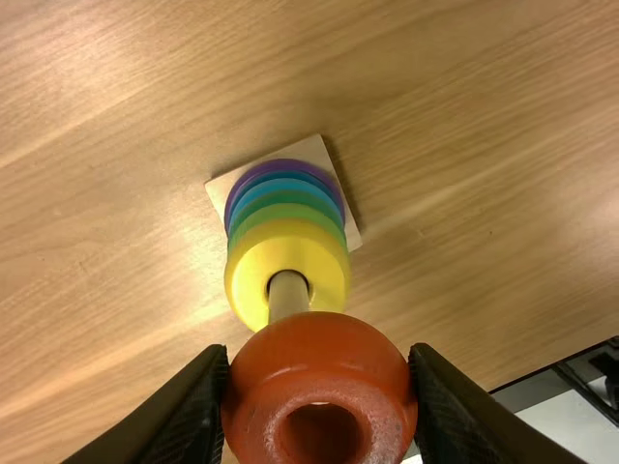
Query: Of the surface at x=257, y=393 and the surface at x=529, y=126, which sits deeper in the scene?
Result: the surface at x=529, y=126
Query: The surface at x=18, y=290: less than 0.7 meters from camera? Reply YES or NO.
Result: YES
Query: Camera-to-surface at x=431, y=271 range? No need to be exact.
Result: roughly 0.30 meters
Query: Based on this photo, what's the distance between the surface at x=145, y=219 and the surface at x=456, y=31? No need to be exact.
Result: roughly 0.25 meters
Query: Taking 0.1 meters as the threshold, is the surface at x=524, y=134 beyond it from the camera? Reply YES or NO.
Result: YES
